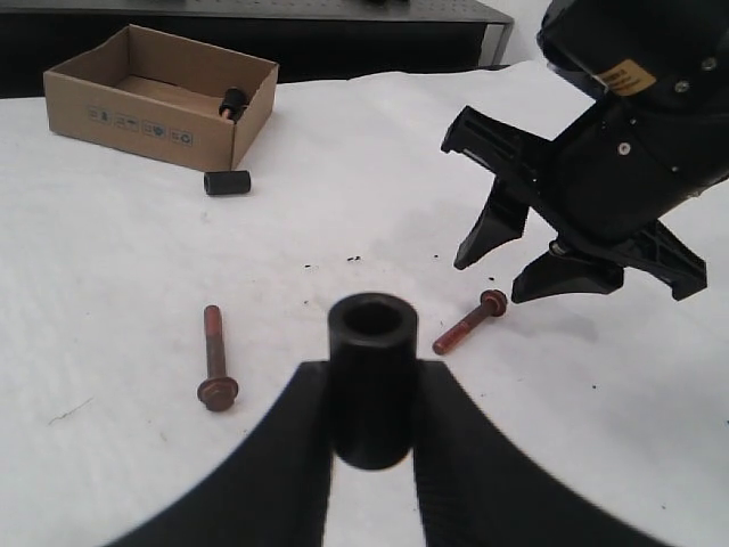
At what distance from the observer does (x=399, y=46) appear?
0.756m

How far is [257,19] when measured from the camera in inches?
24.18

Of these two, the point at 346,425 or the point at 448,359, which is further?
the point at 448,359

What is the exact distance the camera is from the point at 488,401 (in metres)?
0.320

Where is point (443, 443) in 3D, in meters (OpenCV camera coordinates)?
(0.012, 0.029, 0.085)

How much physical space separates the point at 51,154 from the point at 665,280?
41.6cm

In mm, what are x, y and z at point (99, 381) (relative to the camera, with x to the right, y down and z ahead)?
(-130, 65, 278)

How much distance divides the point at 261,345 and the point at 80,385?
0.298 ft

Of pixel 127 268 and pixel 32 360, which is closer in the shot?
pixel 32 360

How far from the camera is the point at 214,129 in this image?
42.4cm

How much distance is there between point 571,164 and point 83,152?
13.94 inches

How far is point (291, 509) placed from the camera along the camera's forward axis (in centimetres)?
6.7

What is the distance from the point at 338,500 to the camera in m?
0.255

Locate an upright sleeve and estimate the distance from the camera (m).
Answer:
(374, 342), 0.102 m

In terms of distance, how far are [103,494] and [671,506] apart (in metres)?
0.273

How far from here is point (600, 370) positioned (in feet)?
1.180

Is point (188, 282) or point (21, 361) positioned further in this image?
point (188, 282)

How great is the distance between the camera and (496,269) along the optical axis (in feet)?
1.392
